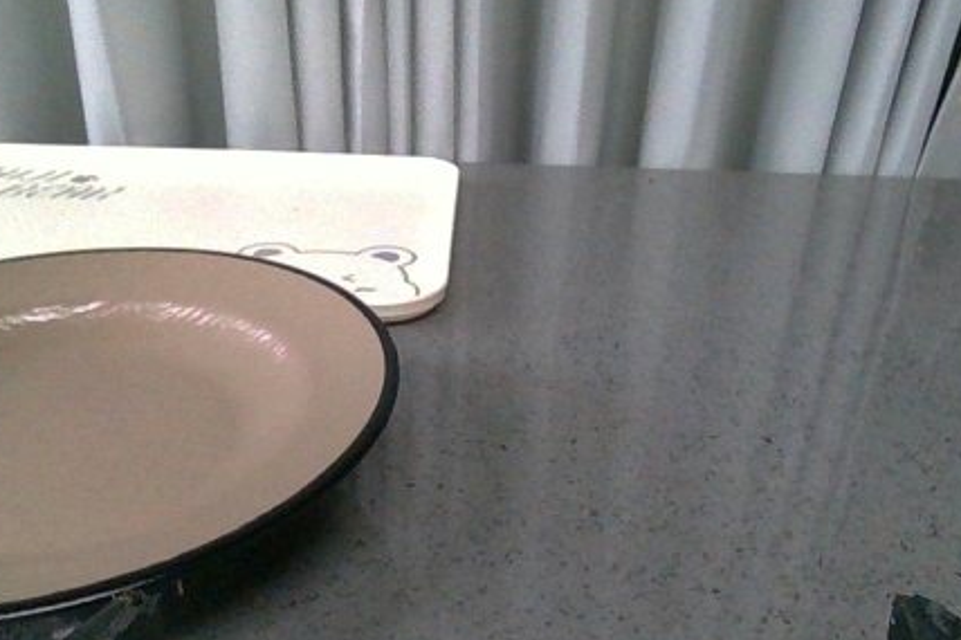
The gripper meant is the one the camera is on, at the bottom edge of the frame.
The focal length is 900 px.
<question>How far away is the plate @ (16,436) from the hand's fingertips?</question>
<answer>26.9 cm</answer>
